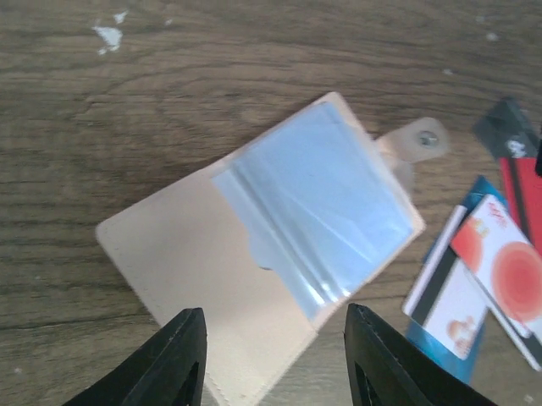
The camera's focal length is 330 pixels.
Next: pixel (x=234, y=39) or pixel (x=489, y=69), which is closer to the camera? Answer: pixel (x=234, y=39)
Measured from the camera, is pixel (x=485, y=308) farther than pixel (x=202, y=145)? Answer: Yes
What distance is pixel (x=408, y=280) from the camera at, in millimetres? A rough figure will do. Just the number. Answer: 204
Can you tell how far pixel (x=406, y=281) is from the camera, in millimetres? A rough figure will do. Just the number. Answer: 204
